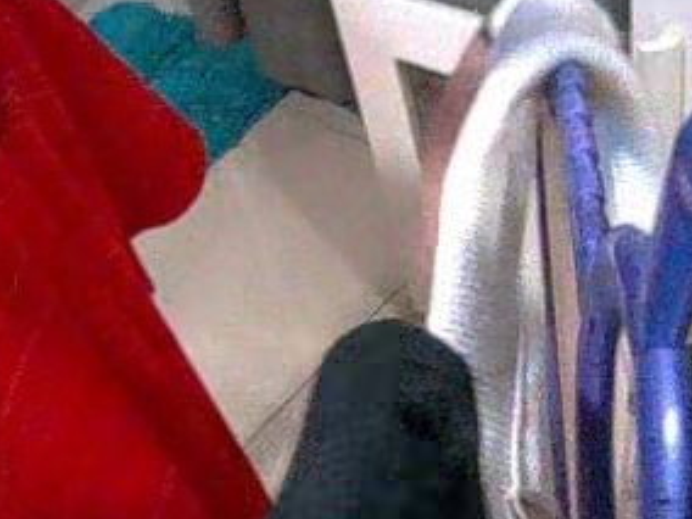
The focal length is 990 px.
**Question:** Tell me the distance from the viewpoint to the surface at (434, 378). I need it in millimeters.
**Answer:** Maybe 80 mm.

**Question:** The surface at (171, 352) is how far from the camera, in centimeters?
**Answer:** Looks like 43.0 cm.

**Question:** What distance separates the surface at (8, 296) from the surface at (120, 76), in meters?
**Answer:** approx 0.149 m

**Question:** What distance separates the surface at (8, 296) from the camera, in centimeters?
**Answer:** Around 36.3 cm.

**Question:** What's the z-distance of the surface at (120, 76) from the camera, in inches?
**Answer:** Approximately 18.7 in.

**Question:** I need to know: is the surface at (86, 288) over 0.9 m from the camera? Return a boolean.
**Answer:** False

